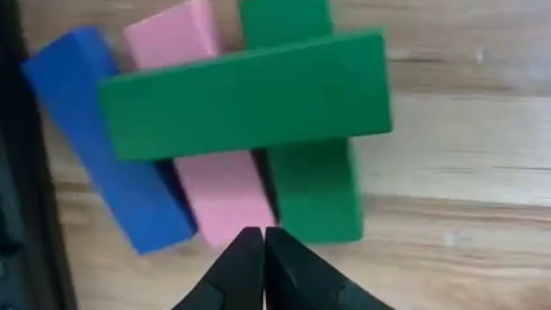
Q: left or right: which way does the blue block at 65,70 go to reach the pink block at 174,38?
A) left
B) right
A: B
Q: Which horizontal direction in the frame leads the blue block at 65,70 to the green block at 231,102?
A) right
B) left
A: A
Q: Does the green block at 231,102 have a width smaller than 0.05 m?
A) Yes
B) No
A: A
Q: To put the green block at 231,102 at the pink block at 174,38, which way in the frame must it move? Select up or down.
A) down
B) up
A: B
